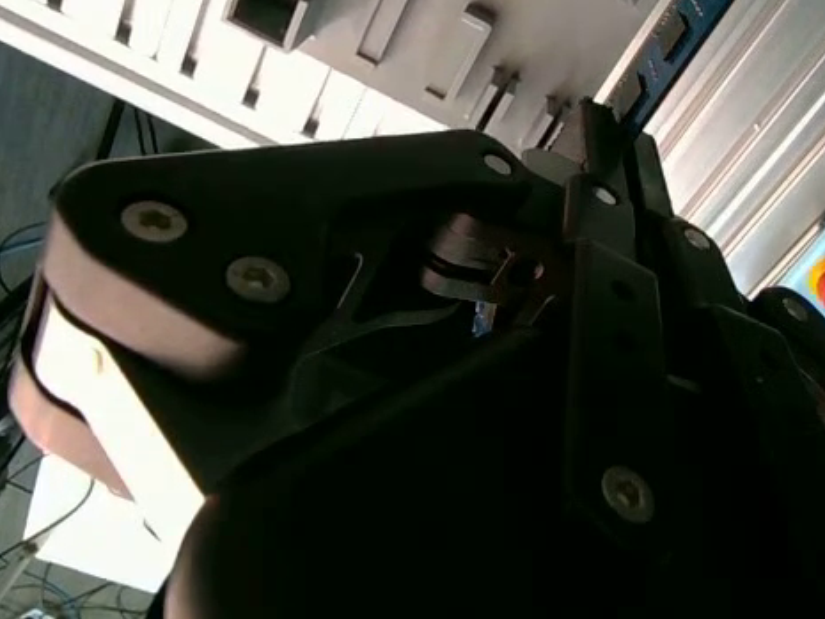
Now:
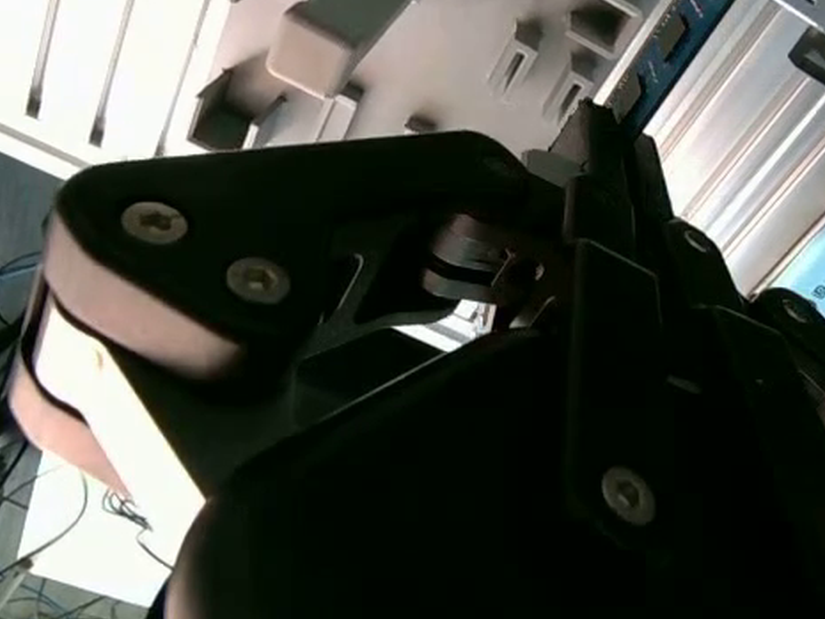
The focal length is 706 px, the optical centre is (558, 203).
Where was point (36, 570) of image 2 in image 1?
[41, 554]
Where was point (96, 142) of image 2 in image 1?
[123, 40]
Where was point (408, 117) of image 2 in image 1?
[468, 4]
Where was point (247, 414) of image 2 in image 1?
on the gripper
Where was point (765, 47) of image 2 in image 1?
out of view
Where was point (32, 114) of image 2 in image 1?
[54, 6]
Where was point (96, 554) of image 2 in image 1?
[102, 538]
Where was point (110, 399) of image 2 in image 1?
on the gripper
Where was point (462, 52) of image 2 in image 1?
out of view
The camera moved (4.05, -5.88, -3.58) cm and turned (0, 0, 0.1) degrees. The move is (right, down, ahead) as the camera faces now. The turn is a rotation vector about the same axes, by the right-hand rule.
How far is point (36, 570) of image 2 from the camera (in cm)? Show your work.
In image 1: (41, 554)
Lens distortion: too large to triangulate
Depth ~ 193.4 cm
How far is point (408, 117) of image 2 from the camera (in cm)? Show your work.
In image 1: (468, 4)
Lens distortion: small
Without the rotation = (468, 4) rotated by (0, 0, -0.1) degrees = (468, 4)
Disparity in y = 4 - 117 = -113 px
Pixels from centre = 4 - 203 = -199 px
Depth = (focal length * move down - pixels from centre * move ahead) / disparity = (706 * (-5.88) - (-199) * (-3.58)) / (-113) = (-4151.28 - 712.42) / (-113) = -4863.7 / (-113) = 43.0 cm
